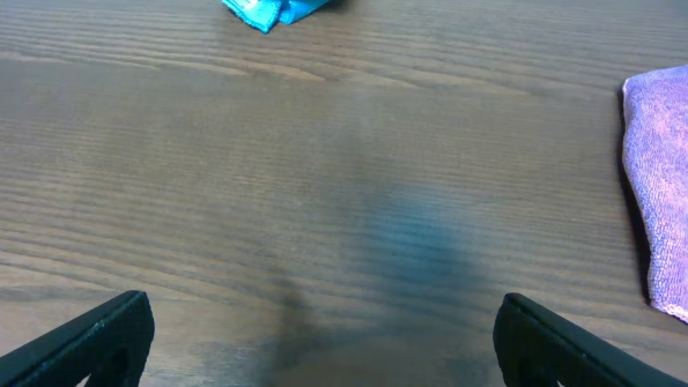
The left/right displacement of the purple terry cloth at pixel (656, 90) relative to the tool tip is twenty-four centimetres right.
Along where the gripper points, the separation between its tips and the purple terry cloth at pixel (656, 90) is twenty centimetres.
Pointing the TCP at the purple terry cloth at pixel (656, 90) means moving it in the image up.
